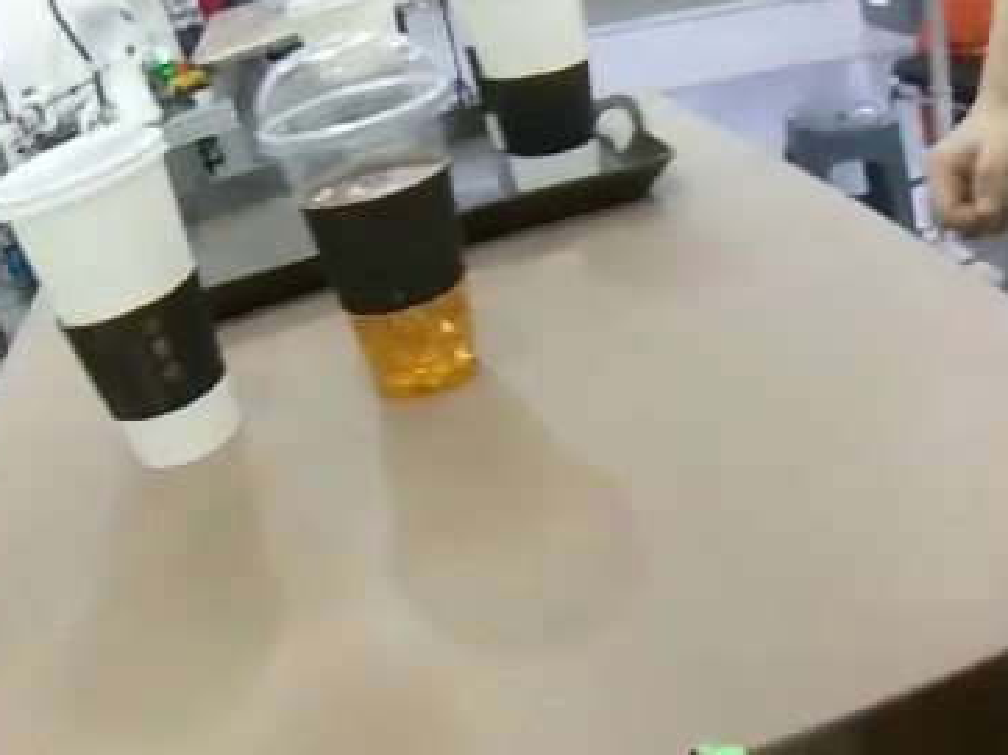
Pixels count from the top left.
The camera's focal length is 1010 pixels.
In this picture, how far from the camera is the cup @ (90, 213) in mm? Answer: I'd estimate 428 mm.
Looking at the cup @ (90, 213), how wide is it in mm? Answer: Just about 71 mm.
